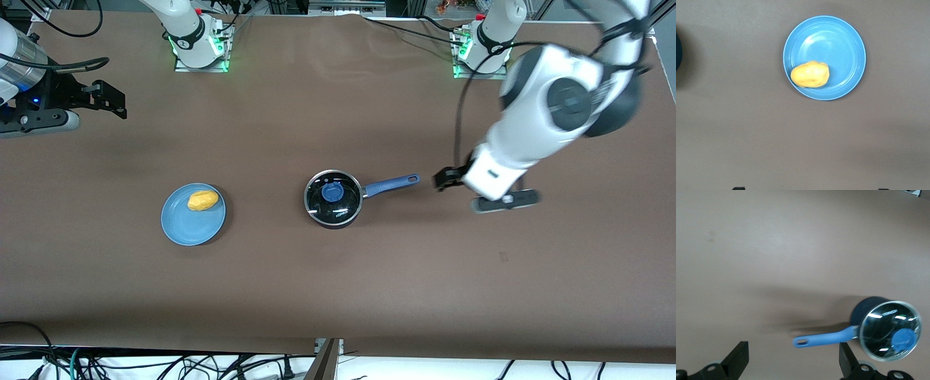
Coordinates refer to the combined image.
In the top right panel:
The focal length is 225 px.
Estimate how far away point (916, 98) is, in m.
0.58
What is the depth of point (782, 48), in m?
0.56
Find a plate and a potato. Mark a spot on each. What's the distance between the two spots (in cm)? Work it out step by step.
Plate: pixel (836, 45), depth ≈ 55.0 cm
Potato: pixel (810, 73), depth ≈ 51.4 cm
Gap in the image plane ≈ 9.8 cm
Depth gap = 55.0 − 51.4 = 3.6 cm
Total distance = √(gap in the image plane² + depth gap²) = √(9.8² + 3.6²) = 10.4 cm
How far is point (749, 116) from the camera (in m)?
0.60
